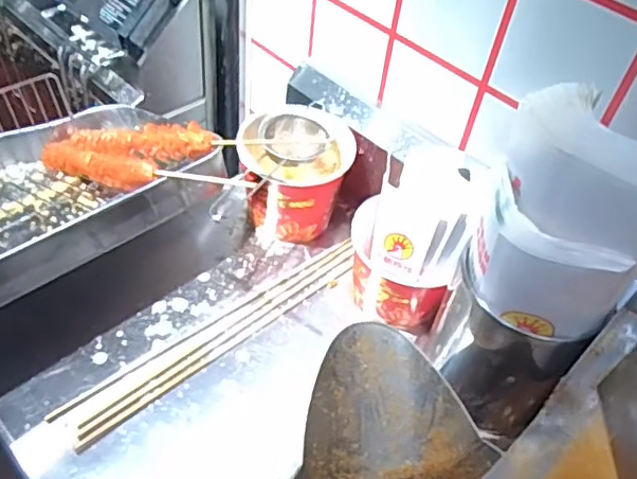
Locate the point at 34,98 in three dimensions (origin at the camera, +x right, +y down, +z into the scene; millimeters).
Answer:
(-332, -165, 710)

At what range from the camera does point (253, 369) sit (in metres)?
0.600

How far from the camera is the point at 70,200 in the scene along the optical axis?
0.646 metres

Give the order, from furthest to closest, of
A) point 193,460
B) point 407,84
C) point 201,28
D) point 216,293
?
point 201,28 > point 407,84 > point 216,293 > point 193,460

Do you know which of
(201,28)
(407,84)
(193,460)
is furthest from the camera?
(201,28)

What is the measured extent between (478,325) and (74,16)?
0.698m

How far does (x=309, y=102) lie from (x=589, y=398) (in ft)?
1.453

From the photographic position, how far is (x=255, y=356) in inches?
23.87

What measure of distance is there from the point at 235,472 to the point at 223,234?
26.2 cm

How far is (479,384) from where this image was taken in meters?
0.554

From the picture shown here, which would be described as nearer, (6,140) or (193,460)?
(193,460)

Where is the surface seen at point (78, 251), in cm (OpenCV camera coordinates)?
(-21.1, 1.1, 53.3)

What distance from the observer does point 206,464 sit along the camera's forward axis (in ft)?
1.892

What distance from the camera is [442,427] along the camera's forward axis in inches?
19.93

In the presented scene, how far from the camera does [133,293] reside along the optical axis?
0.803 metres

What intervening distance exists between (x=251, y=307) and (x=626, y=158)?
1.294 feet

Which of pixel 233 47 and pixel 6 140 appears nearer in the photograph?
pixel 6 140

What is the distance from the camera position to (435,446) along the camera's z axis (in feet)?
1.674

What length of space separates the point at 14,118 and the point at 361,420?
0.518 m

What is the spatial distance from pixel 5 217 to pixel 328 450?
1.334ft

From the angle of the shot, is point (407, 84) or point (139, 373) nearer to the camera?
point (139, 373)

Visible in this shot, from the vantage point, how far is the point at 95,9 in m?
0.815

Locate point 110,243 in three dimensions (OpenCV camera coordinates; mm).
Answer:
(-190, 3, 555)
